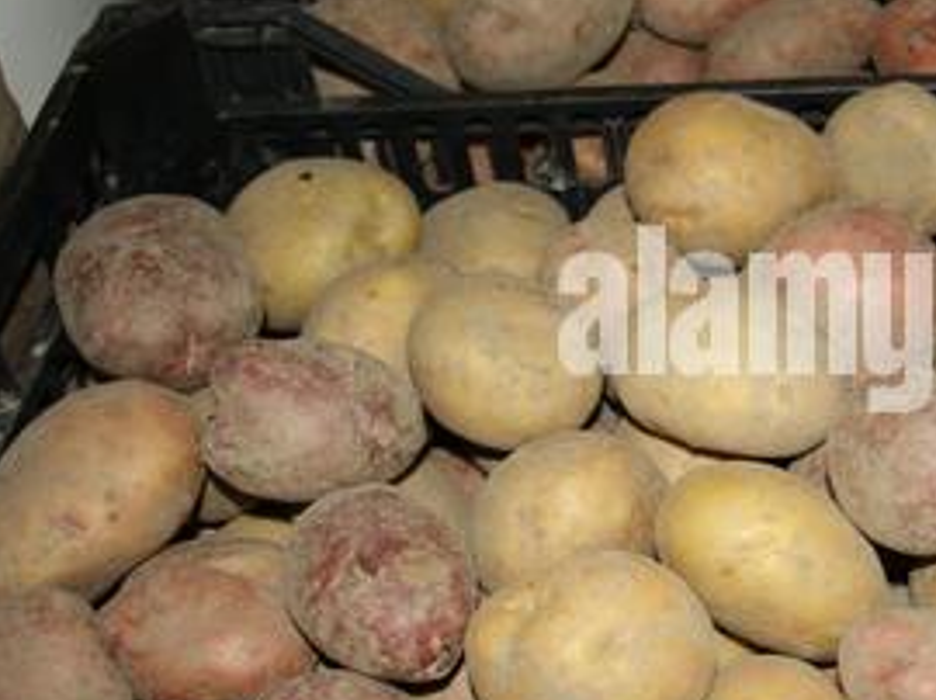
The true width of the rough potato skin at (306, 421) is 5 centimeters.
